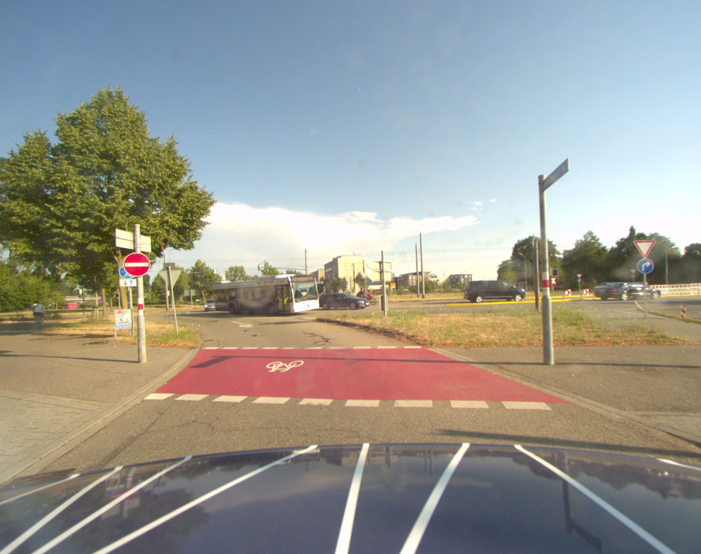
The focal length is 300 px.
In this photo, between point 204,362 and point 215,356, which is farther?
point 215,356

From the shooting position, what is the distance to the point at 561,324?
9.89m

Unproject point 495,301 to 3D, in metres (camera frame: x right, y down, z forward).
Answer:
(13.65, 2.32, 26.94)

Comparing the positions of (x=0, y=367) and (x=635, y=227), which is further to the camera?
(x=635, y=227)

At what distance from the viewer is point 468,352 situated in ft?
23.7

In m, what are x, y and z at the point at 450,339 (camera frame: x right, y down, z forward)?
(2.86, 1.79, 8.16)

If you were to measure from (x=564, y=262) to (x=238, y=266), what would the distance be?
244 feet

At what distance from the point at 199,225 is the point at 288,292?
23.5ft

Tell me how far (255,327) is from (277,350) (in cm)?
737

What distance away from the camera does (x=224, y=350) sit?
31.7ft

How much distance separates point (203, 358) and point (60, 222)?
8.96m

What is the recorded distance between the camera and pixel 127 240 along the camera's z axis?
1266 centimetres

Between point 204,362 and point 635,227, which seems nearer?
point 204,362

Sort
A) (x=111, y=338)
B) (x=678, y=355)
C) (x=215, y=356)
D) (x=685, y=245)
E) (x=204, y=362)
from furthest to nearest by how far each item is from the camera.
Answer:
(x=685, y=245), (x=111, y=338), (x=215, y=356), (x=204, y=362), (x=678, y=355)

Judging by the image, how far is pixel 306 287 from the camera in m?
22.0

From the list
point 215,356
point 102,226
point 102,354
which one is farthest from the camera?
point 102,226

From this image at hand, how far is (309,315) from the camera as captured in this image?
2172 cm

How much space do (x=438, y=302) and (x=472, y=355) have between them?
21.8m

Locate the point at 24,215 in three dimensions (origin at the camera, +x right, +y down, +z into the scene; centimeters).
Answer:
(-1197, -222, 1176)

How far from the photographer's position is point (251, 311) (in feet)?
80.0

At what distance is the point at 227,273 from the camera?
69.0 metres

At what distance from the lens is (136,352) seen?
9904mm

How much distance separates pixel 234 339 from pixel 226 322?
8.52 meters
